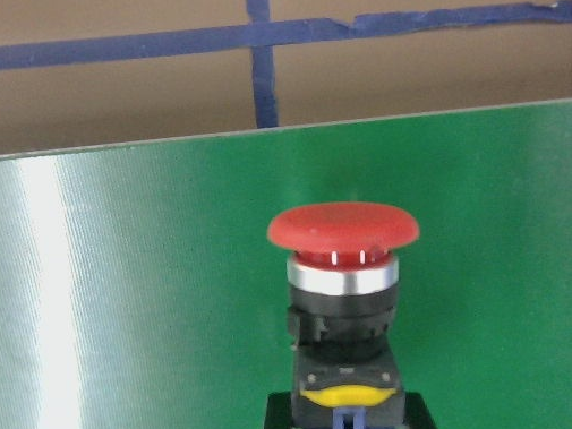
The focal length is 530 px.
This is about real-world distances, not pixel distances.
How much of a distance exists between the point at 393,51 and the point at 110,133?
0.436ft

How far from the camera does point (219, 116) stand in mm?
242

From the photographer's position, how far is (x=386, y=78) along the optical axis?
239 millimetres

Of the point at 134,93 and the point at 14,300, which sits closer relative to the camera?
the point at 14,300

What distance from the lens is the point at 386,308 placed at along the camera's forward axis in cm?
13.9

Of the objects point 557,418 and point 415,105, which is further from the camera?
point 415,105

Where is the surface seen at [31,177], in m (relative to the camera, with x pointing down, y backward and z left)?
(-0.012, -0.177, 0.084)

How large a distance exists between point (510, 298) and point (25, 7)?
233 mm

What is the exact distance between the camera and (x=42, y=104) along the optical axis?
24.3cm

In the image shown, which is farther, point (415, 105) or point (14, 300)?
point (415, 105)

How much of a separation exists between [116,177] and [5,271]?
5.0cm

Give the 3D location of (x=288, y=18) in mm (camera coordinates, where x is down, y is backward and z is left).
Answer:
(-86, -236, -1)

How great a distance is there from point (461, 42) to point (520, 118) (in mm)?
76

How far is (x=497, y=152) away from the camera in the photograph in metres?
0.18

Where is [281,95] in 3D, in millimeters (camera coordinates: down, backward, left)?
(-54, -241, 2)

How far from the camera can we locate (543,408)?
18.8 centimetres

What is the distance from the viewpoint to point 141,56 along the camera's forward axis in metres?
0.24

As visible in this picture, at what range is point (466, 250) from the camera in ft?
0.59

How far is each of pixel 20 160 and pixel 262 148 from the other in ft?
0.26

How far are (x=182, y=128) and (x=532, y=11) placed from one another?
0.17 m

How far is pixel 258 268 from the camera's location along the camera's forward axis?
182 millimetres
